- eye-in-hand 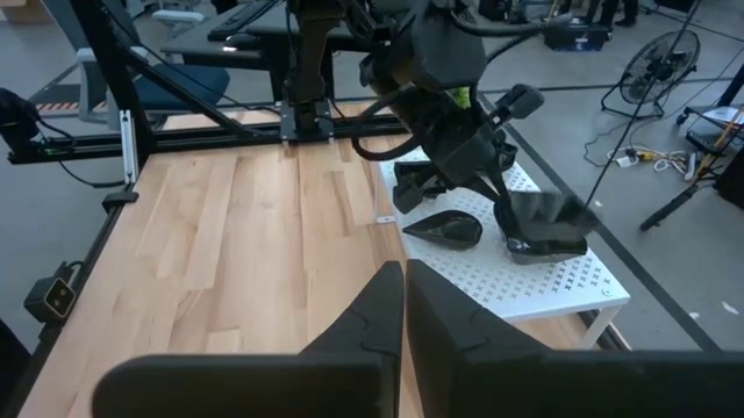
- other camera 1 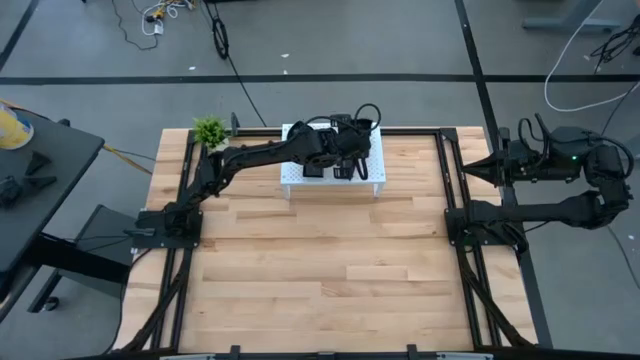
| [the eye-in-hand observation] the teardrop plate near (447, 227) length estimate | 7 cm |
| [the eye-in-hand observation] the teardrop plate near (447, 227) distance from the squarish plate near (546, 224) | 11 cm |
